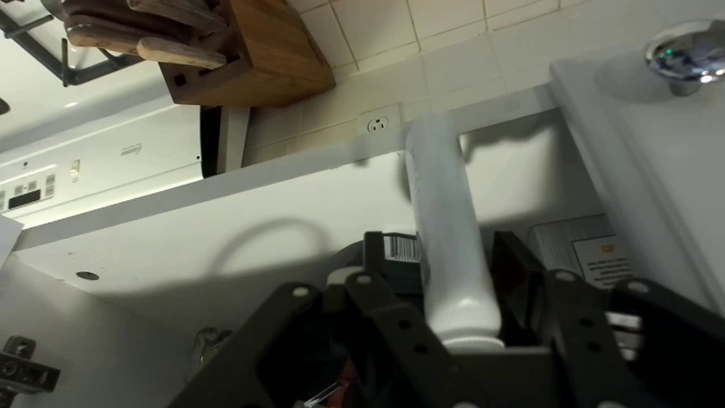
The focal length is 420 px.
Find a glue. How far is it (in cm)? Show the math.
Position in the image: (450, 220)
Edges: (418, 238), (479, 229)
Span in pixels = sqrt((479 - 418)**2 + (238 - 229)**2) = 62 px
Real span ~ 2.4 cm
Depth = focal length * real span / span in pixels = 420 * 2.4 / 62 = 16.3 cm
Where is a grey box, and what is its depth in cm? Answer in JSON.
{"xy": [602, 260], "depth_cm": 25.7}
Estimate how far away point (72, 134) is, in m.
0.678
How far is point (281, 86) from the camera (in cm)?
59.1
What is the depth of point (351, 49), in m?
0.709
